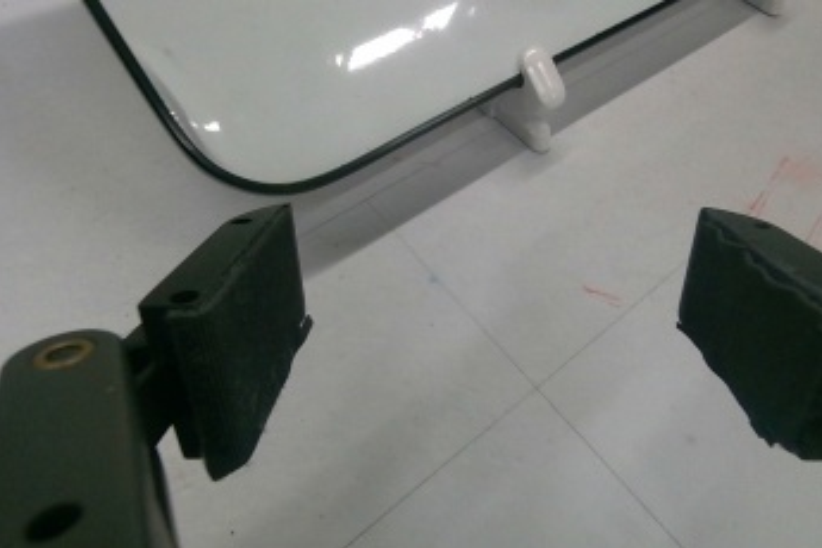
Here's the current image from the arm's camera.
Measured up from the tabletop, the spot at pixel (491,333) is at 0 in.
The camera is 6 in above the tabletop.
